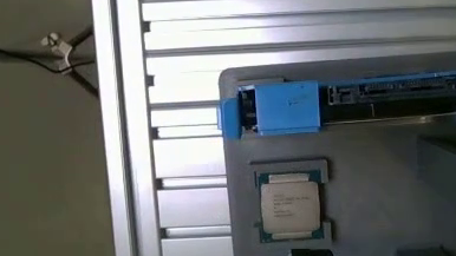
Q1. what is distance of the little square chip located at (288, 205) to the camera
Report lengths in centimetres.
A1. 33.2 centimetres.

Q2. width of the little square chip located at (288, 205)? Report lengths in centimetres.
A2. 4.1 centimetres.

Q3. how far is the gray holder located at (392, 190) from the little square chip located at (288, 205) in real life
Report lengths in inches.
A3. 3.1 inches.

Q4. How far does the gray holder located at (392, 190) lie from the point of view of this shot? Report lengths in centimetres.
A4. 34.6 centimetres.

